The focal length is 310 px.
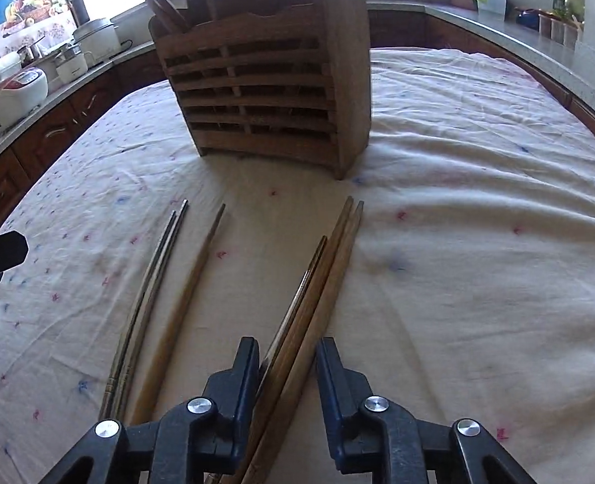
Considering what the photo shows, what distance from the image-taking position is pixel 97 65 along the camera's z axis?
1229 mm

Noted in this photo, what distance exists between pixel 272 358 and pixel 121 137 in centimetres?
36.7

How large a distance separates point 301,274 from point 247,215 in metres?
0.06

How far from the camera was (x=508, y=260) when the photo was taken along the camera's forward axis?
13.8 cm

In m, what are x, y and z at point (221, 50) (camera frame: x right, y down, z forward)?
(-0.048, -0.125, 0.169)

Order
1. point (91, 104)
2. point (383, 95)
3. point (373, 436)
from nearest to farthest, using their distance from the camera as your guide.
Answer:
point (373, 436)
point (383, 95)
point (91, 104)

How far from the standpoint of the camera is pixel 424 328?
0.401ft

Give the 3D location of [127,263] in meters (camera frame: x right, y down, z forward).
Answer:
(-0.109, 0.012, 0.178)

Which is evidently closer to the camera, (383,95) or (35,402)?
(35,402)

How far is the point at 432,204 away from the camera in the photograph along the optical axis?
0.17 meters

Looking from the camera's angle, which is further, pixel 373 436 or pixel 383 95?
pixel 383 95

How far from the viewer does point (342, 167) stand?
0.648 ft

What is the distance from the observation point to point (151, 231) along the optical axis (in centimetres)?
19.5

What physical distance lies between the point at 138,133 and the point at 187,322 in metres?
0.30

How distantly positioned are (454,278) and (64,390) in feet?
0.70

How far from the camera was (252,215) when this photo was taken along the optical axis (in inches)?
7.43

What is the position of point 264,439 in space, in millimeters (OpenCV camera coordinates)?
(-12, 73, 97)

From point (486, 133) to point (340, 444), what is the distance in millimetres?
270

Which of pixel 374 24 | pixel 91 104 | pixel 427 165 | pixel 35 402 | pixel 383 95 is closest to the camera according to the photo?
pixel 35 402

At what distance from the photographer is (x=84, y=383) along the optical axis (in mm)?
122

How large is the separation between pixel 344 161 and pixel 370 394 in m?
0.15

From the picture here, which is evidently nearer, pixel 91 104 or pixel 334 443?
pixel 334 443

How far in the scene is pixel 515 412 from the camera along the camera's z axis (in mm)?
87
